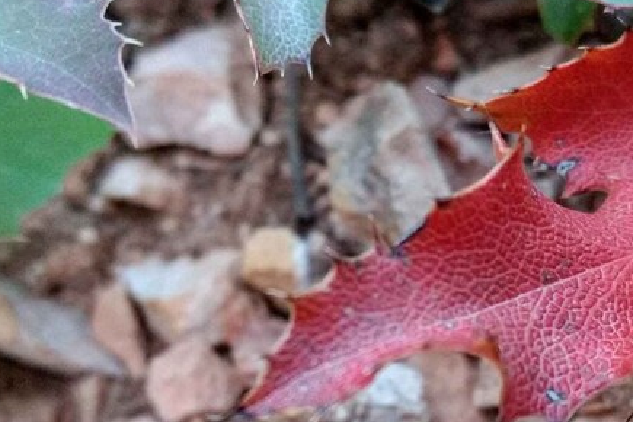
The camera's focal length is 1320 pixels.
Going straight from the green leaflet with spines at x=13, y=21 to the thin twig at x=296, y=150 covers 0.050 m.
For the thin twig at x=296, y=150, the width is 0.002 m.
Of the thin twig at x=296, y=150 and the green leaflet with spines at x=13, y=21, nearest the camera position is the green leaflet with spines.
